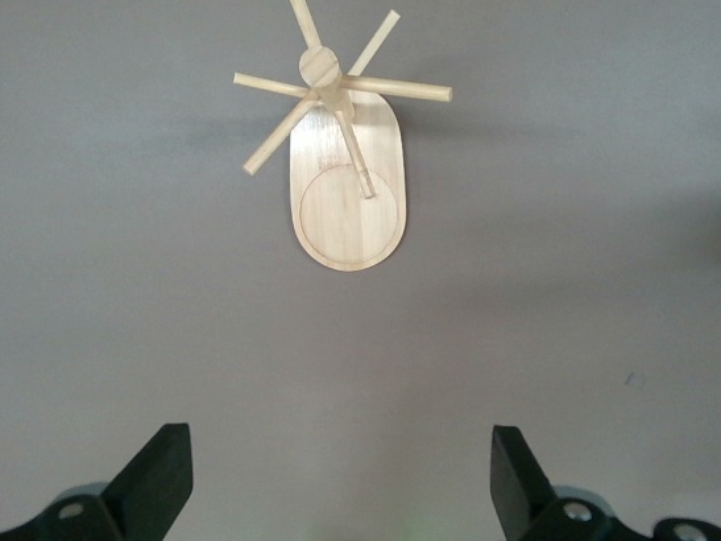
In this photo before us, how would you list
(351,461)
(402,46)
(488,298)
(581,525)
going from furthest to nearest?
(351,461) > (488,298) > (402,46) > (581,525)

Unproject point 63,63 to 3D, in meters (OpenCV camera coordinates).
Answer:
(-0.346, -0.241, 0.596)

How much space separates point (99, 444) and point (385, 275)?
447 mm

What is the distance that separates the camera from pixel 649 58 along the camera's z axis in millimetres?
582

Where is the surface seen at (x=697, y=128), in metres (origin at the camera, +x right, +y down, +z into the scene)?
(0.406, -0.171, 0.597)

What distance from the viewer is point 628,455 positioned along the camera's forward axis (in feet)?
2.241

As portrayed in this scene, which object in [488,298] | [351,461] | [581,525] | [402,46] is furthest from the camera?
[351,461]

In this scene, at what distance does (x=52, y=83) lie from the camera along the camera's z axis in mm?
601

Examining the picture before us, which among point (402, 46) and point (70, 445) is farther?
point (70, 445)

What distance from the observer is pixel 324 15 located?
0.580 meters

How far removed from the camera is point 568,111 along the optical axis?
0.596 meters

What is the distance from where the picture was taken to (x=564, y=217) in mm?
621

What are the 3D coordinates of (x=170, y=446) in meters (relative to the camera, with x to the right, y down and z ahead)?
(-0.051, 0.047, 0.138)

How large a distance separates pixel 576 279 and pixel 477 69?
28.5 cm

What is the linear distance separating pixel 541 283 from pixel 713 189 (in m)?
0.238

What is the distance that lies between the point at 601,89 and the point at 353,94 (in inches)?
11.52

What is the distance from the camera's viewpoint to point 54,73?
0.598 meters

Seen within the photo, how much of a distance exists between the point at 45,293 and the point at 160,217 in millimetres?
181

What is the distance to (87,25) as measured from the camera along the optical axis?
0.587 metres

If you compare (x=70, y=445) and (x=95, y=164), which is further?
(x=70, y=445)

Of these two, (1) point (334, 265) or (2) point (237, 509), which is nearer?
(1) point (334, 265)

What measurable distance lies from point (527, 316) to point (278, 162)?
0.365m

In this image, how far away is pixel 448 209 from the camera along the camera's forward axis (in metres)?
0.621
